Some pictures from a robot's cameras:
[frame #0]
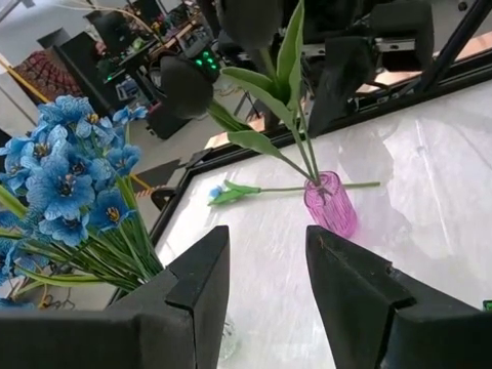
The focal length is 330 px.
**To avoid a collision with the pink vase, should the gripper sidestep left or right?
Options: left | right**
left

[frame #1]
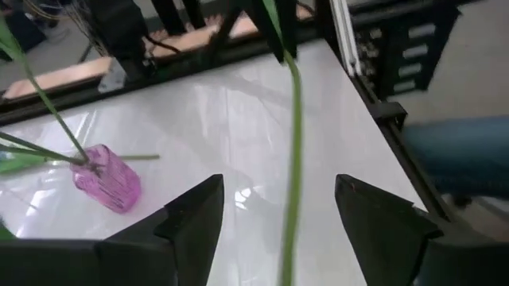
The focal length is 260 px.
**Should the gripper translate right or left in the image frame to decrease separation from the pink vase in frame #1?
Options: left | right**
left

